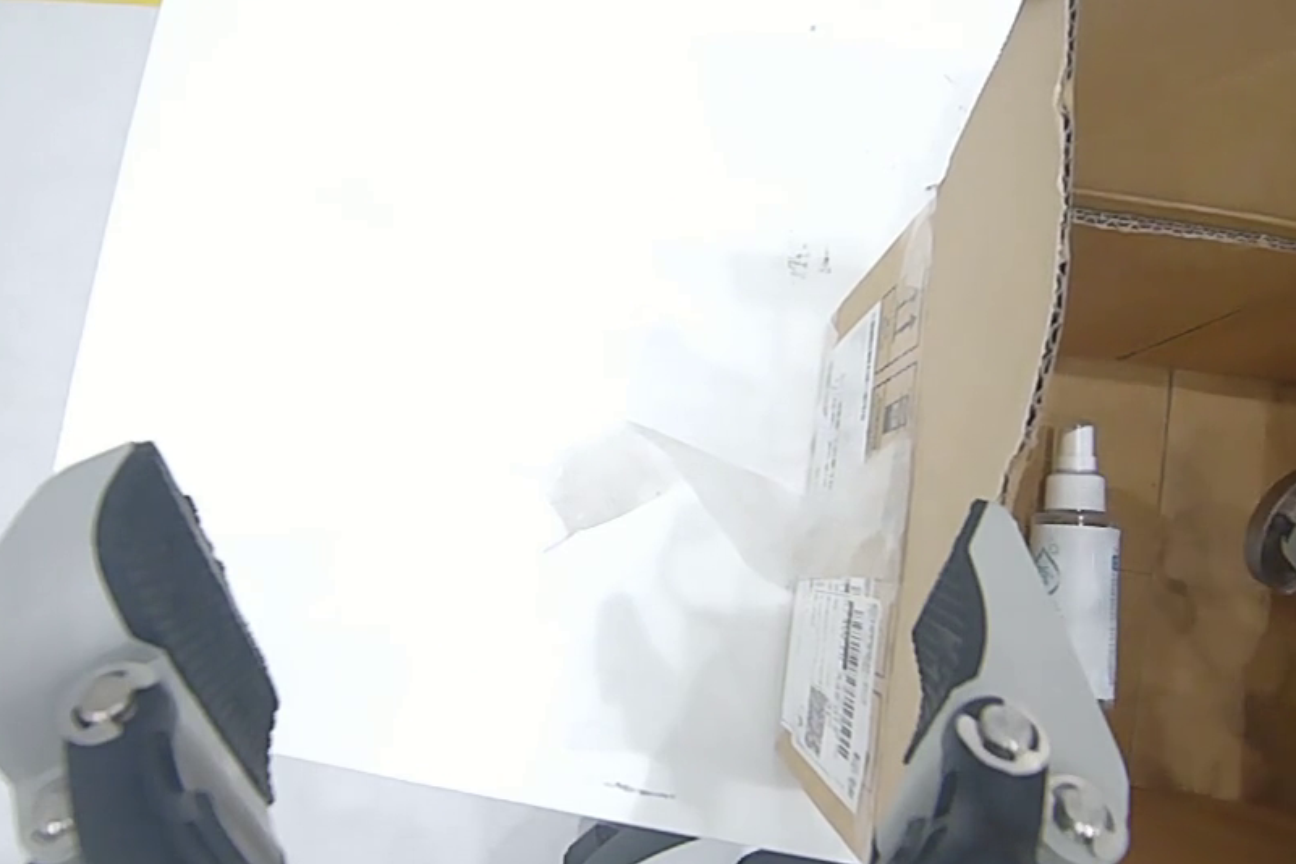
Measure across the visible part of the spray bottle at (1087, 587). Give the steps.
True size: about 12.0 cm
Opposite edges: (1054, 451), (1114, 696)
Apparent size = sqrt((1114 - 1054)^2 + (696 - 451)^2) = 252 px
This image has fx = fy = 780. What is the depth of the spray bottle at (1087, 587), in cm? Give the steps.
Distance from the camera = focal length * true size / apparent size = 780 * 12.0 / 252 = 37.1 cm
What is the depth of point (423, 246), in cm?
43.6
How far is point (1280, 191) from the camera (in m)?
0.238
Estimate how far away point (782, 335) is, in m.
0.421
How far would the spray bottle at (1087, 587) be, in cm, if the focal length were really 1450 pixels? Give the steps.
Distance from the camera = focal length * true size / apparent size = 1450 * 12.0 / 252 = 69.0 cm
